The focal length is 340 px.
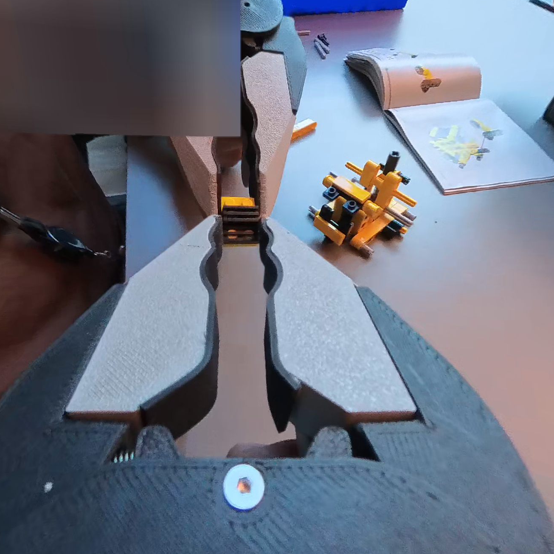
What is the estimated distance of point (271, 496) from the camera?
52 millimetres

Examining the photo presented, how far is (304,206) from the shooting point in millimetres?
261

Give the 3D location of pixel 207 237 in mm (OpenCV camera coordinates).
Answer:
(-24, -14, 114)

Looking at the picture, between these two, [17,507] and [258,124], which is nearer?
[17,507]

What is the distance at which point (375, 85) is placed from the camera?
0.343m

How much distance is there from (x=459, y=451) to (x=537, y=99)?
0.423m

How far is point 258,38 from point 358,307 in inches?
6.81

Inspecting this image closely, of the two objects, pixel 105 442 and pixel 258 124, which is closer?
pixel 105 442

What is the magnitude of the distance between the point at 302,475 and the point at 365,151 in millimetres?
294

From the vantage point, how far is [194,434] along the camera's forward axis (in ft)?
0.559

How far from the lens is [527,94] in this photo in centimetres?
36.3

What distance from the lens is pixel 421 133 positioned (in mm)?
313

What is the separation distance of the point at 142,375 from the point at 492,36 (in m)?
0.579

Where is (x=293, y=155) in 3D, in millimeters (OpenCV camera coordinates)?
(13, -108, 295)

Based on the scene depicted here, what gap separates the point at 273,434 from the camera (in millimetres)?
173

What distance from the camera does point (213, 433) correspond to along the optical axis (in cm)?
17.1

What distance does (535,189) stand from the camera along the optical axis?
0.925ft

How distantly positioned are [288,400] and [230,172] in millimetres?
237

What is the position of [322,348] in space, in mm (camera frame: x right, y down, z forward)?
(9, 16, 80)

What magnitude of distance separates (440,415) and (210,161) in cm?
13.0
